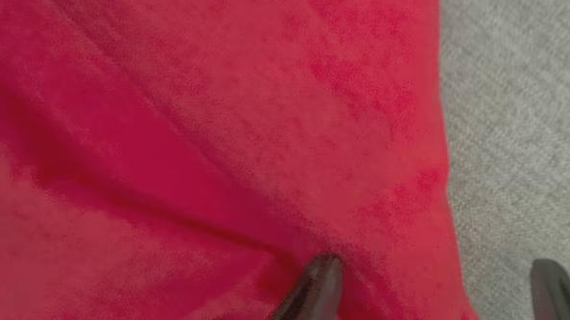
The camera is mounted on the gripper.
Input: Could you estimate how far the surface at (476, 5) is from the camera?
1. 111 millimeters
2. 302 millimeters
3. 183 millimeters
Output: 1.
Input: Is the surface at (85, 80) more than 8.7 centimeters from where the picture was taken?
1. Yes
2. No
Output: 1.
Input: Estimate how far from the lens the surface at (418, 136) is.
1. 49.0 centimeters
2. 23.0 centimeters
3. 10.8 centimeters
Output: 3.
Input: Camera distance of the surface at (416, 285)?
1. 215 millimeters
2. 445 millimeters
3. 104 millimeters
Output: 3.
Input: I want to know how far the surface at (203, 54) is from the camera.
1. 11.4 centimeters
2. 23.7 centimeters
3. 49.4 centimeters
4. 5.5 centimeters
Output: 1.
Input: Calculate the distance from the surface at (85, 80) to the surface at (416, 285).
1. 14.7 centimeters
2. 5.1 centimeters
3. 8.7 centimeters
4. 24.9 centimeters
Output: 3.
